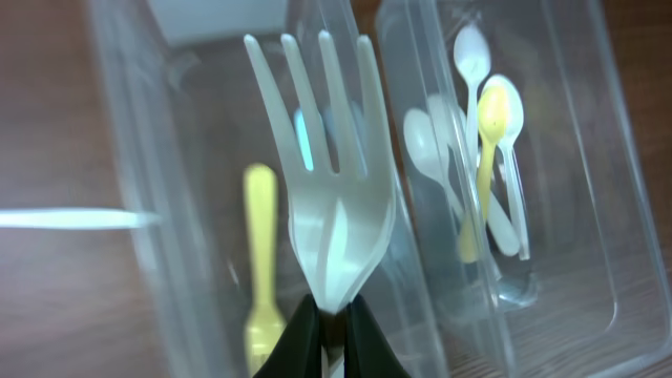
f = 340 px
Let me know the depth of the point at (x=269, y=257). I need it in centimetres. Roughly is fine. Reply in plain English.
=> The distance between the lens and the point at (x=269, y=257) is 26 cm.
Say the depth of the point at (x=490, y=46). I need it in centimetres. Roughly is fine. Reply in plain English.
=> Along the camera's viewing axis, the point at (x=490, y=46) is 33 cm out.
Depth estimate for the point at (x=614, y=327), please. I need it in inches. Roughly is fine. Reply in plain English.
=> From the lens, the point at (x=614, y=327) is about 13 in away.
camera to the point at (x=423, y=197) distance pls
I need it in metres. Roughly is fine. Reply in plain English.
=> Seen from the camera, the point at (x=423, y=197) lies at a depth of 0.30 m.
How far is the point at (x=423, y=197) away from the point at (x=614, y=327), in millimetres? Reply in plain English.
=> As the crow flies, the point at (x=423, y=197) to the point at (x=614, y=327) is 236 mm.
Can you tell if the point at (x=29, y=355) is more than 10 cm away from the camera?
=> yes
